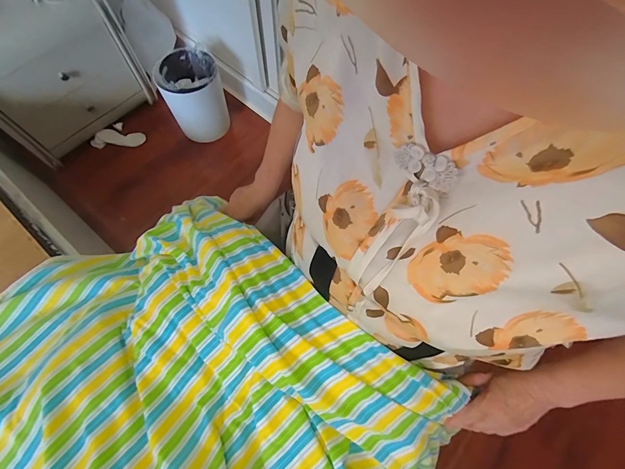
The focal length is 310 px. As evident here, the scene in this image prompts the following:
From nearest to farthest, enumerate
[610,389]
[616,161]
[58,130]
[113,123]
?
1. [616,161]
2. [610,389]
3. [58,130]
4. [113,123]

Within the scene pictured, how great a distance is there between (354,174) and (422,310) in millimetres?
132

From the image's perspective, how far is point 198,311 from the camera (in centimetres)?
50.0

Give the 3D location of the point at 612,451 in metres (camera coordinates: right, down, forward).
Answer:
(0.868, 0.628, 0.897)

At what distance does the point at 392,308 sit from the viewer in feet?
0.936

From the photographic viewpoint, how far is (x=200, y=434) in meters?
0.473

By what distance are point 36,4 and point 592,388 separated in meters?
1.491

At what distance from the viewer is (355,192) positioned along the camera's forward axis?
0.918 ft

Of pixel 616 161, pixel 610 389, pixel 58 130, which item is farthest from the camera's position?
pixel 58 130

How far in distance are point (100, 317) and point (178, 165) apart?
0.819m

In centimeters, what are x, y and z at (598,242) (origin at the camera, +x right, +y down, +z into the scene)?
(16.1, 0.5, 17.4)

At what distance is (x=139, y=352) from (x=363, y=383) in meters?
0.367

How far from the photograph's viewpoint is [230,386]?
48.7 cm

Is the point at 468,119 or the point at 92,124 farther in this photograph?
the point at 92,124

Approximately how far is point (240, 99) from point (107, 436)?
1.180 metres

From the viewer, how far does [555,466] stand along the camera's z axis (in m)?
0.879

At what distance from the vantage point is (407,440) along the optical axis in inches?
16.44

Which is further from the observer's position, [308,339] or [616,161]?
[308,339]

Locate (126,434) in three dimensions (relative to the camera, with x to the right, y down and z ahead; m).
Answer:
(-0.279, 0.300, 0.465)

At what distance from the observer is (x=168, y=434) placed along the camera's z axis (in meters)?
0.463

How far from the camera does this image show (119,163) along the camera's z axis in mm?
1176

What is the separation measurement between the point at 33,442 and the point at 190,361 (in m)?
0.247

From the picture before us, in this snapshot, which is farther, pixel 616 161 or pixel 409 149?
pixel 409 149
